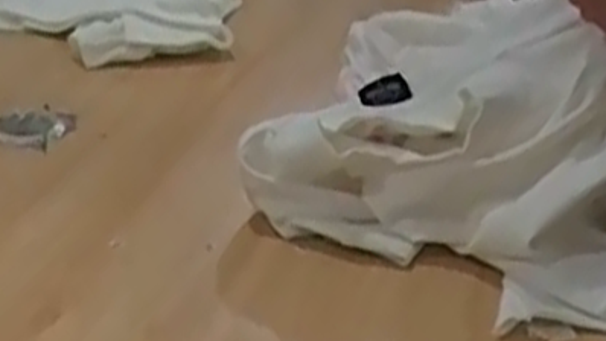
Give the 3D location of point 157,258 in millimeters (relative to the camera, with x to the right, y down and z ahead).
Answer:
(-102, 61, 742)

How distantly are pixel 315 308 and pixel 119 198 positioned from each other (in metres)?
0.197

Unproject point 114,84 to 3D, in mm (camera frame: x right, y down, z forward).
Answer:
(-176, -80, 988)

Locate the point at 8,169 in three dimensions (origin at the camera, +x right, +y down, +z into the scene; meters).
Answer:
(-0.230, -0.001, 0.825)

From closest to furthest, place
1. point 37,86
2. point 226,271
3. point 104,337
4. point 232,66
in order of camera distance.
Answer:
point 104,337 < point 226,271 < point 37,86 < point 232,66

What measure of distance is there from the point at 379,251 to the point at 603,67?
0.199 meters

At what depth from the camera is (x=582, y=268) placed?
2.388ft

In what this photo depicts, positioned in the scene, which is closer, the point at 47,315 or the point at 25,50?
the point at 47,315

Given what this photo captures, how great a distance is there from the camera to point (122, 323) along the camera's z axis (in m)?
0.669

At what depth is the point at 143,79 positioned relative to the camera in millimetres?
1011

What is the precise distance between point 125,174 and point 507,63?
1.023 feet

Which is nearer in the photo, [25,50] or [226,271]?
[226,271]

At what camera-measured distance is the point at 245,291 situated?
0.713 meters

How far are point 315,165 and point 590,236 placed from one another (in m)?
0.193

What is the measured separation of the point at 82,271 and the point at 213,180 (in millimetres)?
158

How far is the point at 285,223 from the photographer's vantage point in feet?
2.535

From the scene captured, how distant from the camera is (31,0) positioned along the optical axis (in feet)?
3.779

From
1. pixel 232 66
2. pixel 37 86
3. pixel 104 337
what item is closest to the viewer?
pixel 104 337

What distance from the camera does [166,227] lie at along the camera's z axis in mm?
780

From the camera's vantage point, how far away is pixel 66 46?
104.8 centimetres

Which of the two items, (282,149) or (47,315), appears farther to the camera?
(282,149)

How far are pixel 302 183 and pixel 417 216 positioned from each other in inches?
3.35

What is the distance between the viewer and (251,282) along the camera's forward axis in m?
0.724
